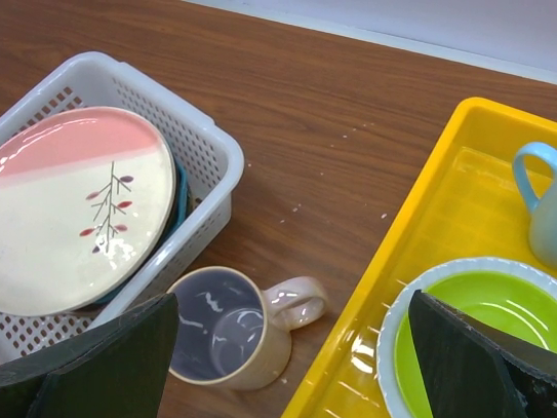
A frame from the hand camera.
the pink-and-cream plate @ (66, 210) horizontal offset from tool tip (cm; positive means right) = -21
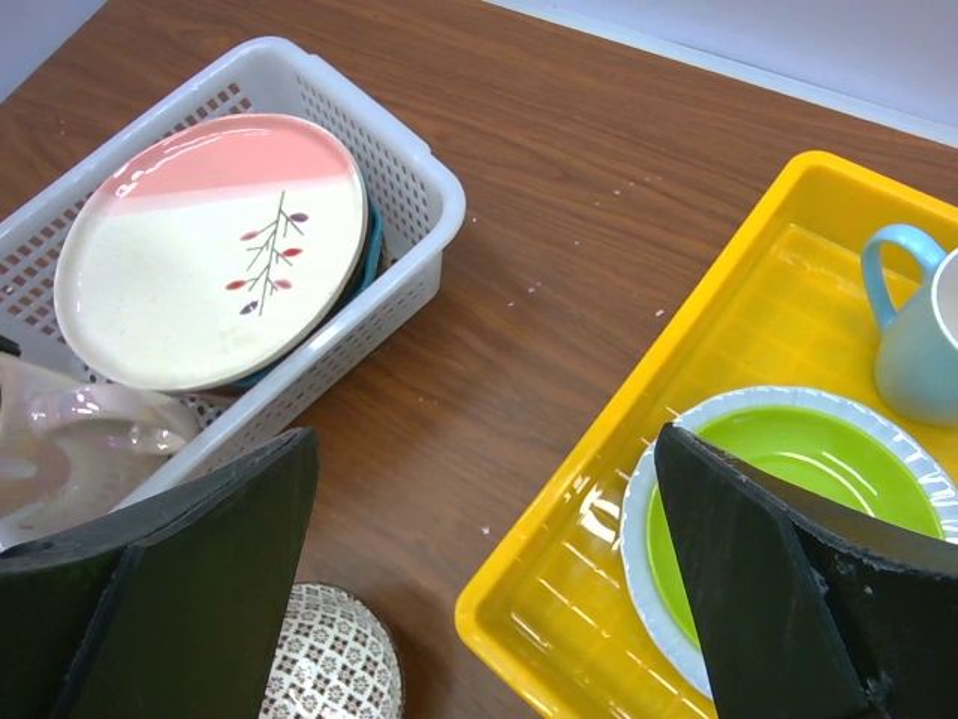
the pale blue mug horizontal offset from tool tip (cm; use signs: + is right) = 23
